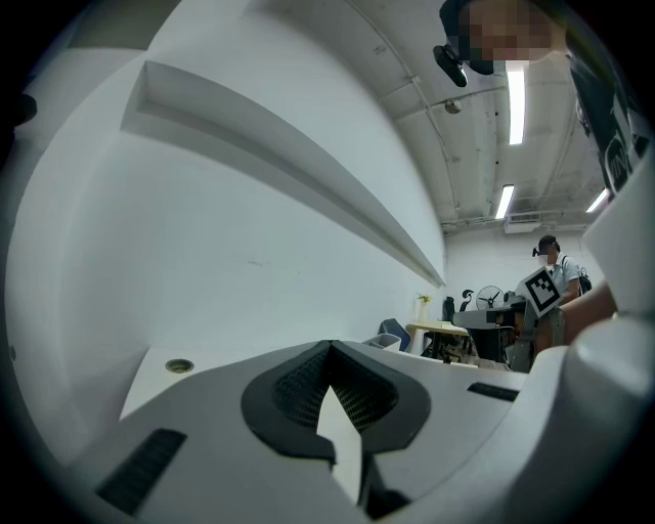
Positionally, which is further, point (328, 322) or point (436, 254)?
point (436, 254)

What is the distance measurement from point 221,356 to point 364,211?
3.222ft

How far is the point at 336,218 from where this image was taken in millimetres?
787

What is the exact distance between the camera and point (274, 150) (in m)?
0.523

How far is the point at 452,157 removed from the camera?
1.959m

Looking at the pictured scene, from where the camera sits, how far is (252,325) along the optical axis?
46.0cm

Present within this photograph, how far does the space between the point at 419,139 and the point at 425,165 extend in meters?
0.558

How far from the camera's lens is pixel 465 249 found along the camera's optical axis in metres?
3.810

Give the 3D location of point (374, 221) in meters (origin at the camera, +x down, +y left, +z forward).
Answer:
(-0.284, -0.323, 1.038)

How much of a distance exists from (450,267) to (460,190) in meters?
2.419

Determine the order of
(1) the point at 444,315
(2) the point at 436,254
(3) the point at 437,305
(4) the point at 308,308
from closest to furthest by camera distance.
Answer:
(4) the point at 308,308, (2) the point at 436,254, (3) the point at 437,305, (1) the point at 444,315

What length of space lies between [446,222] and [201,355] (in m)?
5.186

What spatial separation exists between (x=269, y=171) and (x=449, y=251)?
5432 millimetres

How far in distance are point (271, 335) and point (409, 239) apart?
1273 millimetres

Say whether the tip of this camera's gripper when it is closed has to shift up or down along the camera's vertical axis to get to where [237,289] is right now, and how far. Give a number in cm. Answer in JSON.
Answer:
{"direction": "down", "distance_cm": 3.1}

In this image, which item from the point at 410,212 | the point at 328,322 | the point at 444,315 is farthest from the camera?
the point at 444,315

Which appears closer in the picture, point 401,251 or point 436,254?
point 401,251

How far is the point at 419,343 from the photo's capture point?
2.060 meters

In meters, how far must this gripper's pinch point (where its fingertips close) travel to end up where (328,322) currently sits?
0.641

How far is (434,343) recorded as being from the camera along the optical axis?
1496 millimetres

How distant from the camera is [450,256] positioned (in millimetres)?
4094

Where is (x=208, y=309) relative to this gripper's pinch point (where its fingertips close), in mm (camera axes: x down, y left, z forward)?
(84, 353, 260)

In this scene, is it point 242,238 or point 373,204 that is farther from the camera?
point 373,204

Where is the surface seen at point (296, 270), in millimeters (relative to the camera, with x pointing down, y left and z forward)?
(34, 125, 600)

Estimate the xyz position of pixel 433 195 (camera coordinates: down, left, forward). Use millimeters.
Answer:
(-1445, -2300, 2841)

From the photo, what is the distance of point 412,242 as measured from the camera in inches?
50.68

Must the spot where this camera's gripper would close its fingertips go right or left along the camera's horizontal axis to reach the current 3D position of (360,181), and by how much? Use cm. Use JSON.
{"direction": "right", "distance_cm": 14.7}
